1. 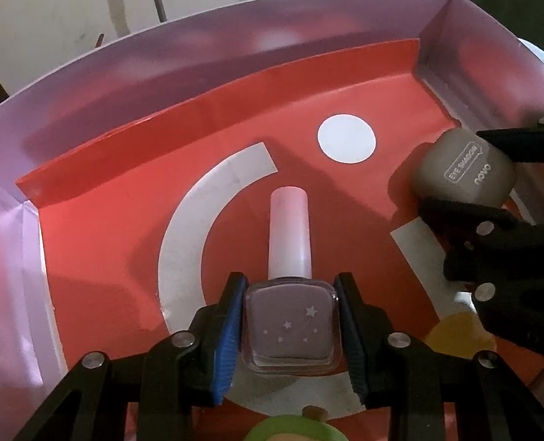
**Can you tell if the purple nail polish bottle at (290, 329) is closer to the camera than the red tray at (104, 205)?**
yes

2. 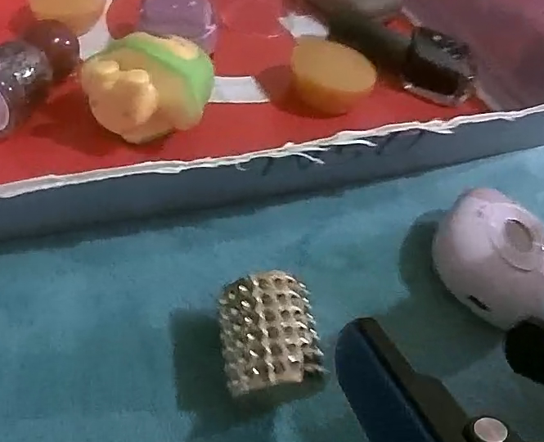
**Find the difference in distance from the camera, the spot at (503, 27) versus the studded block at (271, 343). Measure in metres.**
0.127 metres

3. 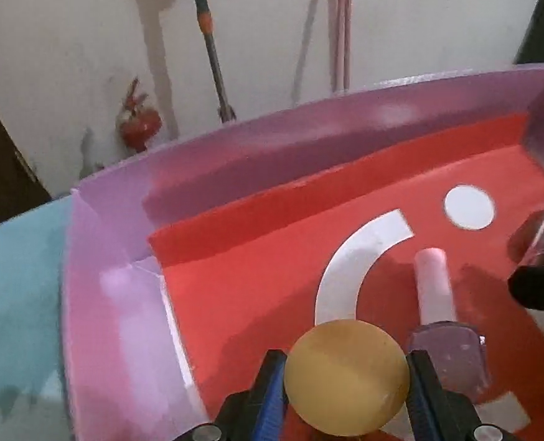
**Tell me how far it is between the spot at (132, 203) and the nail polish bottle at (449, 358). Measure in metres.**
0.166 metres

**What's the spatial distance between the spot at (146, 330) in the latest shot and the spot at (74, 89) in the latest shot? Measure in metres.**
1.066 metres

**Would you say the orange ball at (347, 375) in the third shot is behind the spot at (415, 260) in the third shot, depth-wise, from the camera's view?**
no

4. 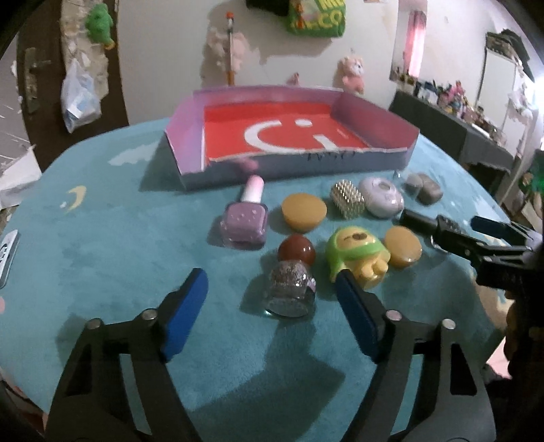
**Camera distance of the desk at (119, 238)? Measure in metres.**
0.158 metres

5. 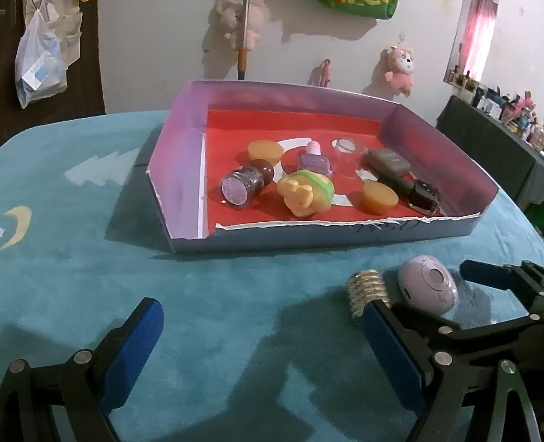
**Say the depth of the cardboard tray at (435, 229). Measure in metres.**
0.209 metres

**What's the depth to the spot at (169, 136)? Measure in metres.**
0.184 metres

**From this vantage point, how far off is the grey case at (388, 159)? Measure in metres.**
0.293 metres

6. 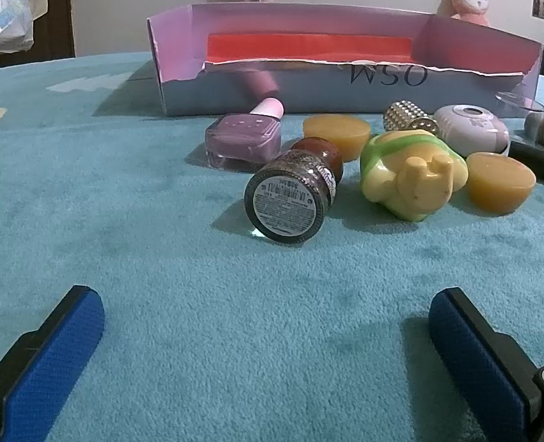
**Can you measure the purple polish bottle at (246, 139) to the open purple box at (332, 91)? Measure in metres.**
0.097 metres

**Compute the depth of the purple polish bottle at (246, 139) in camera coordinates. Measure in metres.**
0.192 metres

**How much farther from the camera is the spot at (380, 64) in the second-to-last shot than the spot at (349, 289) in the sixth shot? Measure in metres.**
0.924 metres

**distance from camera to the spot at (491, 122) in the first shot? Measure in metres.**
0.160 metres

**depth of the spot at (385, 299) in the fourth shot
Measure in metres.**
0.129 metres

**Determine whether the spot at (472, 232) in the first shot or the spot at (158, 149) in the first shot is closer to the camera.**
the spot at (472, 232) in the first shot

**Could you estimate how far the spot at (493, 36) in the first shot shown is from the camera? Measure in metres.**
0.125 metres

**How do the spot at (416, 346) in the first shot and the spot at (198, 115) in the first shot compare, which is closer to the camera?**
the spot at (416, 346) in the first shot

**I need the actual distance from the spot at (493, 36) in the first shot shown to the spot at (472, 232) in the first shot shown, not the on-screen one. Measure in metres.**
0.134 metres

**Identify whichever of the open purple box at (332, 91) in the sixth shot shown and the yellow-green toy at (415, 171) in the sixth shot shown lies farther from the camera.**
the open purple box

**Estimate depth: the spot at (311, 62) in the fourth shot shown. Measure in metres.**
0.987 metres

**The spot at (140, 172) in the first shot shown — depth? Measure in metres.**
0.151 metres

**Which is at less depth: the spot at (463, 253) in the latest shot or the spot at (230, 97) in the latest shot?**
the spot at (463, 253) in the latest shot

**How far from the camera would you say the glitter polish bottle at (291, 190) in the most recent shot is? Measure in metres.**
0.140 metres

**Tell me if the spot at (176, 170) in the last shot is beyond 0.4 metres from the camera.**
no

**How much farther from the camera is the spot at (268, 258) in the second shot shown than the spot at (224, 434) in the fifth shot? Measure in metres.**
0.063 metres

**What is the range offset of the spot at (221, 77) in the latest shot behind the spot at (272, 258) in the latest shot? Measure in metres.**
0.098 metres

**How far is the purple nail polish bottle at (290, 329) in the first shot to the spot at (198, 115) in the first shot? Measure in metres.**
0.110 metres

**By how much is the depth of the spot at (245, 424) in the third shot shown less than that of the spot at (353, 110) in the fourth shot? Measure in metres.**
0.284 metres

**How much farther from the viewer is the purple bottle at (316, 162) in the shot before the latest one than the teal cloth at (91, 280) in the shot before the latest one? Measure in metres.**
0.106 metres

